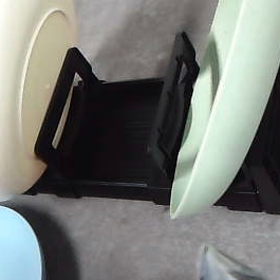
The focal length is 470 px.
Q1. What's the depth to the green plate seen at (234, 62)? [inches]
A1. 8.4 inches

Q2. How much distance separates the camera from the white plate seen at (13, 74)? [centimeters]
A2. 30.5 centimeters

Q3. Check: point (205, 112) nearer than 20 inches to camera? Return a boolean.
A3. true

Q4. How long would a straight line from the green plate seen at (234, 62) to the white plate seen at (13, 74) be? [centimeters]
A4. 15.2 centimeters

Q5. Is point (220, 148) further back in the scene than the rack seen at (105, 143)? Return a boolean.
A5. false

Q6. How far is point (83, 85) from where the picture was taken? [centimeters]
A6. 45.1 centimeters

